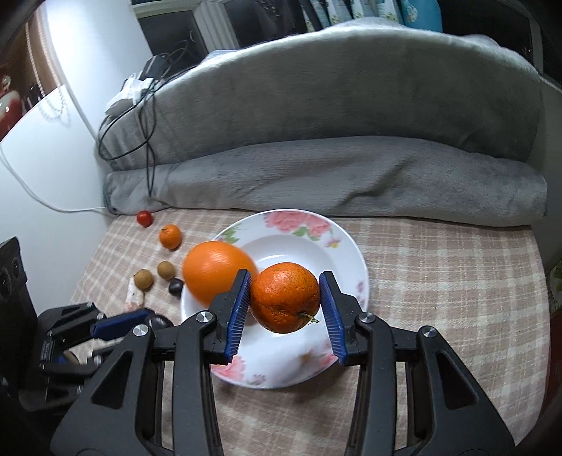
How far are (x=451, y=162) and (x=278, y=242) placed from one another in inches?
8.36

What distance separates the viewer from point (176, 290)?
9.03 inches

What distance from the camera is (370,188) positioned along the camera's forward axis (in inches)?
8.71

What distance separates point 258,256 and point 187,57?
94.3 centimetres

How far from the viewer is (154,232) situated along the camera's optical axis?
1.118 feet

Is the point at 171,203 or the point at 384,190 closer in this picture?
the point at 384,190

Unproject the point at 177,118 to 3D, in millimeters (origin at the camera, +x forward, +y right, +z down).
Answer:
(275, -160, -157)

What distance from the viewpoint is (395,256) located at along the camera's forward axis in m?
0.20

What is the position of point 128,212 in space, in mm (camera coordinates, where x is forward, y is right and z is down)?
(409, -354, -21)

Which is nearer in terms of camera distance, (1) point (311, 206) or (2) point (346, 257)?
(2) point (346, 257)

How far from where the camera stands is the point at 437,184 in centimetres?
18.2

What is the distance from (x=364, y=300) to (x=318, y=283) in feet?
0.19

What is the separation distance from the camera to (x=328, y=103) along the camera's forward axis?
0.677 ft

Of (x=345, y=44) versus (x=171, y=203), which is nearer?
(x=345, y=44)

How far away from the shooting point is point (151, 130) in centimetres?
30.2

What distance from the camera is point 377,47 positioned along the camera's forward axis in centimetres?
13.9

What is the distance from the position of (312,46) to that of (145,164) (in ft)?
1.32
